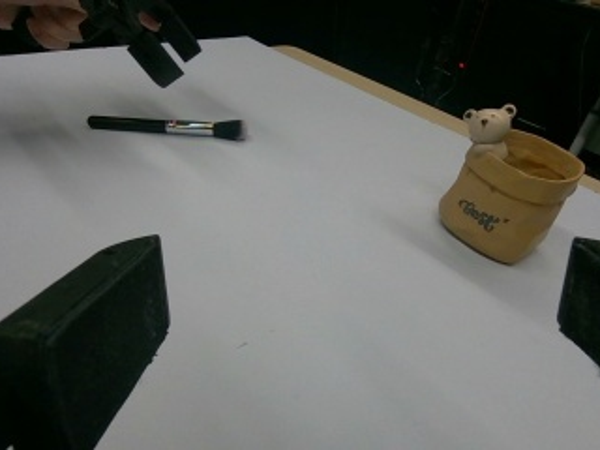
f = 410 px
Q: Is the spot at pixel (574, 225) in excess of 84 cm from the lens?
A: no
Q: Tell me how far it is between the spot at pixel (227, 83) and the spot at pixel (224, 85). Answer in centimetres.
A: around 1.1 cm
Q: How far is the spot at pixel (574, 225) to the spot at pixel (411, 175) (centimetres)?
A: around 15.4 cm
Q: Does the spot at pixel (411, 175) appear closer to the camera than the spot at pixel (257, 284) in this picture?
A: no
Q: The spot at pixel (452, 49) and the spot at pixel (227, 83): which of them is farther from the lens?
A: the spot at pixel (452, 49)
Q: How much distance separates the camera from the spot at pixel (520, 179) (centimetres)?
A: around 25.9 cm
